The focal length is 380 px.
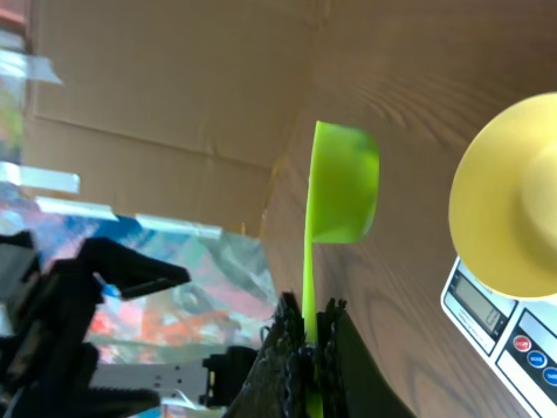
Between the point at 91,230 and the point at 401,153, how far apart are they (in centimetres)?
86.0

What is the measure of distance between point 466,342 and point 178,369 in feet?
1.282

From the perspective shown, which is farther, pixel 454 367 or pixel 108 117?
pixel 108 117

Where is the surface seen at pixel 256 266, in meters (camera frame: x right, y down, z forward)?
(-0.063, 0.175, 1.171)

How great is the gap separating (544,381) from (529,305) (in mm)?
50

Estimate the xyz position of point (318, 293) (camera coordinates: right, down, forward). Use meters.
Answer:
(0.070, 0.144, 0.646)

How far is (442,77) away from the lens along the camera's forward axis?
43.0cm

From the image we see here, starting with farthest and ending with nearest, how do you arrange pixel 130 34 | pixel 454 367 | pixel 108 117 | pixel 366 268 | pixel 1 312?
1. pixel 108 117
2. pixel 130 34
3. pixel 366 268
4. pixel 454 367
5. pixel 1 312

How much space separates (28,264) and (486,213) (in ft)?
0.998

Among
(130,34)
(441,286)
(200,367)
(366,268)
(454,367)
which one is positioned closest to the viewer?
(454,367)

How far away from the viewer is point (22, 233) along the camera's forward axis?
258 mm

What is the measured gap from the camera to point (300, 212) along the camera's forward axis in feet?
2.643

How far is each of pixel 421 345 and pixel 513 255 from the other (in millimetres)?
179

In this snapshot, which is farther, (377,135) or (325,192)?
(377,135)

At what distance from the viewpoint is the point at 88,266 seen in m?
0.312

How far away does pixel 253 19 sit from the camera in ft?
2.817

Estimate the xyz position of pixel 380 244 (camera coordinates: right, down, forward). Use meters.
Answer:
(0.136, 0.046, 0.494)

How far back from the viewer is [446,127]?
0.410m

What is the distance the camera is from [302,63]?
923 mm

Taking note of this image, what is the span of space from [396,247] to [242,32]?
2.129 feet

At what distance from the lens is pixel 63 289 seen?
288mm

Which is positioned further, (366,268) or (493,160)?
(366,268)

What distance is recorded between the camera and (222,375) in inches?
21.46
